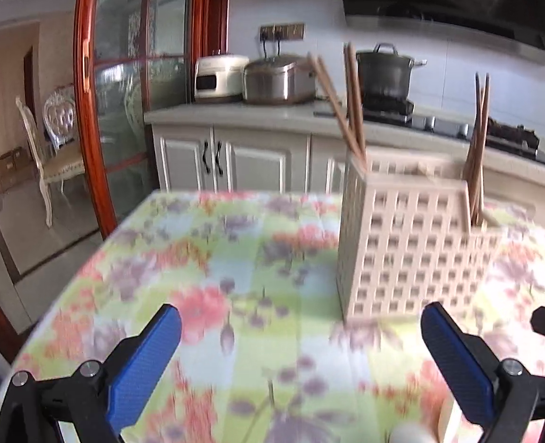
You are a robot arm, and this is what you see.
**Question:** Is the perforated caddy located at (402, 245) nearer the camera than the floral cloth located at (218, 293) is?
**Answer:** yes

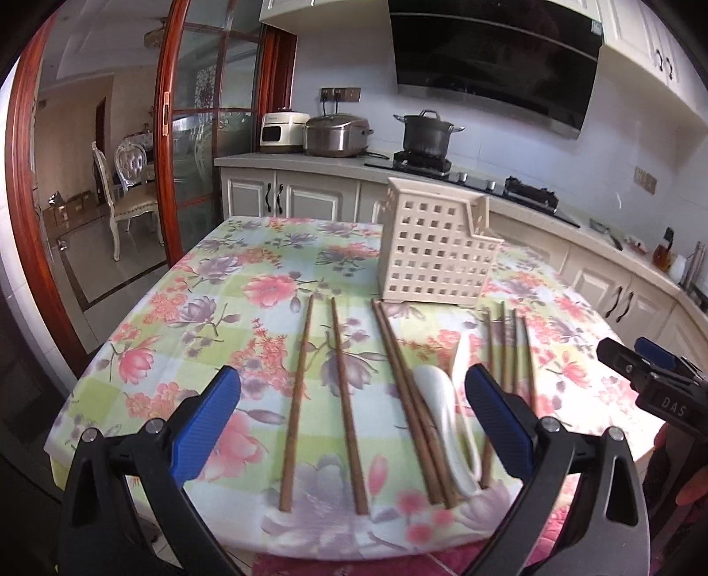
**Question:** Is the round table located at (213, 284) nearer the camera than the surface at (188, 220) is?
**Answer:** yes

